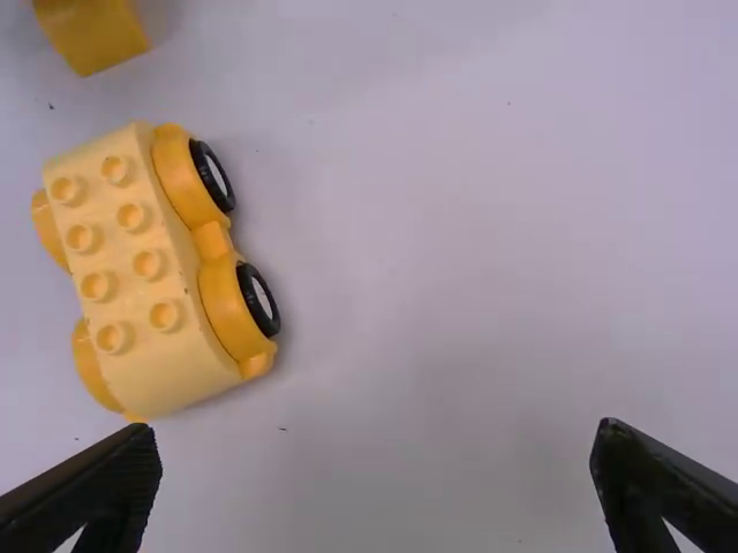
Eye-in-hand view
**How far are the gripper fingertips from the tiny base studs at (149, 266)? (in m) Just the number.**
0.084

